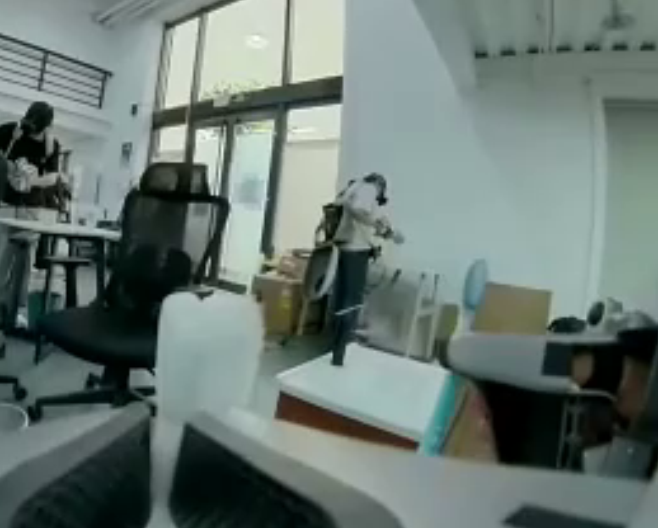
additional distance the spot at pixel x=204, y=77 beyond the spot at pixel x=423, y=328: 1.5 m
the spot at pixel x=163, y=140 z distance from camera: 5.2 m
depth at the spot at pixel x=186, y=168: 1.6 m
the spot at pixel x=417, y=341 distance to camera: 3.4 m
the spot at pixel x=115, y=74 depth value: 5.4 m
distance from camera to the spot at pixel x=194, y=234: 1.5 m
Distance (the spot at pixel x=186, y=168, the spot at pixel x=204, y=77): 4.2 m
